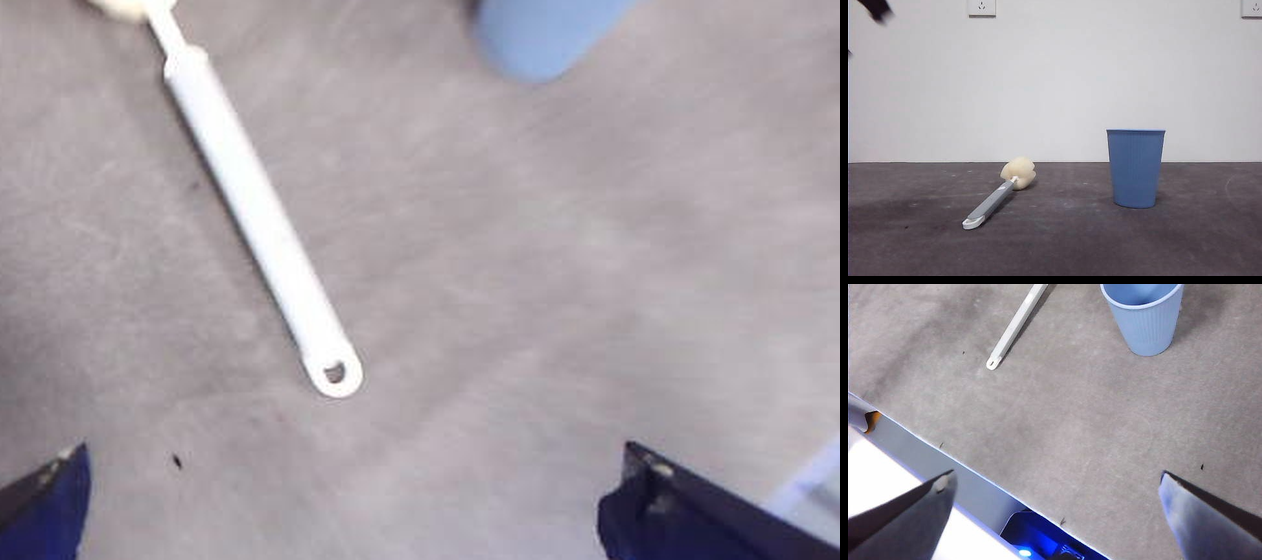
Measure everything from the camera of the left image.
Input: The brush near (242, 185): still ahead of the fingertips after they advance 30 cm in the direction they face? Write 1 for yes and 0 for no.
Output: 0
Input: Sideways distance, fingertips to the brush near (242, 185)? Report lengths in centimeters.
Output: Left 4.9 cm
